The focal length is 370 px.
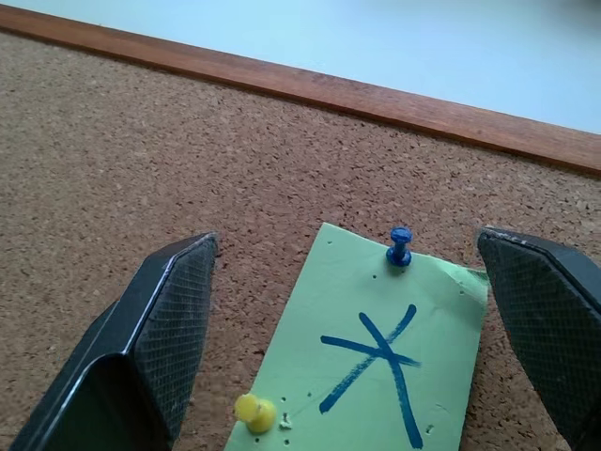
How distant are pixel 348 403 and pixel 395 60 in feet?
0.465

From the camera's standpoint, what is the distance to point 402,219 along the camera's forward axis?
0.402 ft

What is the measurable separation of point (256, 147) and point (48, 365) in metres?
0.097

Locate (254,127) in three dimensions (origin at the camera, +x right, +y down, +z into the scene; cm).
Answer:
(-1.7, -4.0, 14.9)

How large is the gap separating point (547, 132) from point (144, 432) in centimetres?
15.8

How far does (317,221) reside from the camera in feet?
0.407

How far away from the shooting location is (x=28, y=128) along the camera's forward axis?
157 millimetres

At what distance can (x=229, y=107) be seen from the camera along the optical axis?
0.156m

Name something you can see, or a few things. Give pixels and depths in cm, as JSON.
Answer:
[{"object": "blue pin", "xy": [401, 247], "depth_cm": 10.8}, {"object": "green note", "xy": [375, 361], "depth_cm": 9.9}, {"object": "yellow pin", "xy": [253, 412], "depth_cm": 8.3}]

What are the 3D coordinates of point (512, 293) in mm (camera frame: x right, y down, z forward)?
(49, 15, 83)

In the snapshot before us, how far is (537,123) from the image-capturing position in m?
0.140

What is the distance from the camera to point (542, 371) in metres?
0.073

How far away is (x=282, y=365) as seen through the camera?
99 mm

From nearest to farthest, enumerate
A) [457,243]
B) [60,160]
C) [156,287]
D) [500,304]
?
[156,287], [500,304], [457,243], [60,160]

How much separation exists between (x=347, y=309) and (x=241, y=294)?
32 millimetres

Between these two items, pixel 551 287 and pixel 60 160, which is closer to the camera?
pixel 551 287

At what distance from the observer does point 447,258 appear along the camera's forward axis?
0.114 meters

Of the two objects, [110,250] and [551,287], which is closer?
[551,287]
